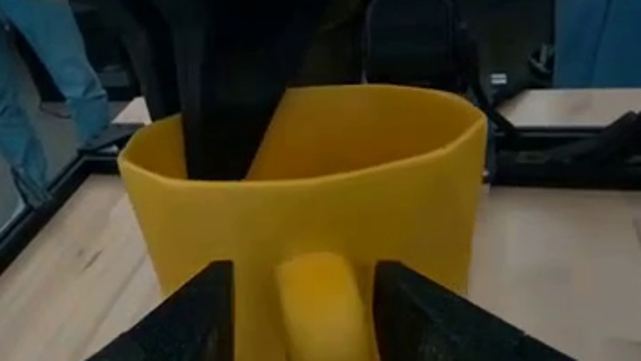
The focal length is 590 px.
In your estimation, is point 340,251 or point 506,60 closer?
point 340,251

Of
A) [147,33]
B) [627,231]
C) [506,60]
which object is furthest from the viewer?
[506,60]

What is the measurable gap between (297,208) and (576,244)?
41.3 centimetres

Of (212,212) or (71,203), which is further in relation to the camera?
(71,203)

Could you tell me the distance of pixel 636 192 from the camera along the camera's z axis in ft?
1.710

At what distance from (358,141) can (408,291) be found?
95 mm

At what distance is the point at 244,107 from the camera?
16.5cm

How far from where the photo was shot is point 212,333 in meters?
0.077

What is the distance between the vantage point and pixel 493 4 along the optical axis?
2.735 m

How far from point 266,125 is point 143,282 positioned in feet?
1.169

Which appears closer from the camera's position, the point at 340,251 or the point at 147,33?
the point at 340,251

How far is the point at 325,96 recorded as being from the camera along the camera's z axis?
17.9 cm

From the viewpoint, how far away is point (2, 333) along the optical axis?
17.59 inches

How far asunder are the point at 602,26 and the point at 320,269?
85.58 inches

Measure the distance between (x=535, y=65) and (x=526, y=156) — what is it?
1.908 metres

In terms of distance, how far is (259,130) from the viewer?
17.0 centimetres

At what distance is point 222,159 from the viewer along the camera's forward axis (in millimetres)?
165

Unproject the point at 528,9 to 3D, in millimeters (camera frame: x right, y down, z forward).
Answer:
(901, -748, 2677)

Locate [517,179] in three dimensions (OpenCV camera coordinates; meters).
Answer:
(0.174, 0.000, 0.544)

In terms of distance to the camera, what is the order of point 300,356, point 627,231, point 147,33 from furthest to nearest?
point 627,231
point 147,33
point 300,356

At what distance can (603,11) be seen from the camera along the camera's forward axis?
198.8 cm

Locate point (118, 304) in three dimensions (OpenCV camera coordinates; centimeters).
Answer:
(-16.6, 10.1, 46.2)
